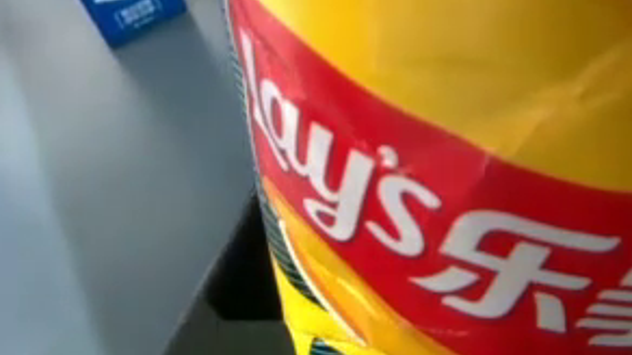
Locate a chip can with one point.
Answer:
(542,217)

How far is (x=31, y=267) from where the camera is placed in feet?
1.100

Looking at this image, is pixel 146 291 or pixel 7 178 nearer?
pixel 146 291

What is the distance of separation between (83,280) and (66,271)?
1.2 cm

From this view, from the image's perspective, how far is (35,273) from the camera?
331 mm

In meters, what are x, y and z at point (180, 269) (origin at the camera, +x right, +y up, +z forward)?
(-0.053, -0.037, 0.305)

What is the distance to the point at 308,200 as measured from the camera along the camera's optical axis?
0.209 feet

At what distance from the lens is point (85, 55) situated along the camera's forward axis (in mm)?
431

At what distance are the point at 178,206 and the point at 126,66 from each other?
0.118 metres

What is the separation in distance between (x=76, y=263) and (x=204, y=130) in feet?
0.270

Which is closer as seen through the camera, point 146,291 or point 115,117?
point 146,291

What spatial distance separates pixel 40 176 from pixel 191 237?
105 millimetres

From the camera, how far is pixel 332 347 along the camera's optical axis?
76 millimetres

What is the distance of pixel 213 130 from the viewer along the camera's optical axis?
14.06 inches

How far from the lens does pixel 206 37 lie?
0.400 metres

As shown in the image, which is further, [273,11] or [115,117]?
[115,117]

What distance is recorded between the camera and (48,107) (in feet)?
1.353

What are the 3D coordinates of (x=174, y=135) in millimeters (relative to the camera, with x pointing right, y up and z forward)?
(-68, 21, 365)
